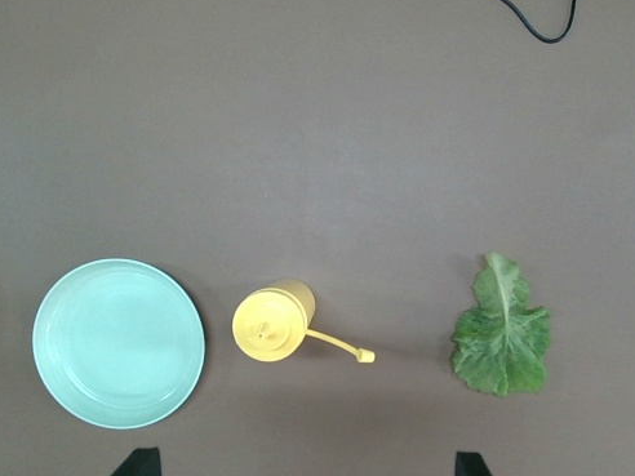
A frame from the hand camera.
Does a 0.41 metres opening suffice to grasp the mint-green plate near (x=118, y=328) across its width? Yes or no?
Yes.
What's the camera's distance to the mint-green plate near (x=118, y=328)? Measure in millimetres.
Close to 588 millimetres.
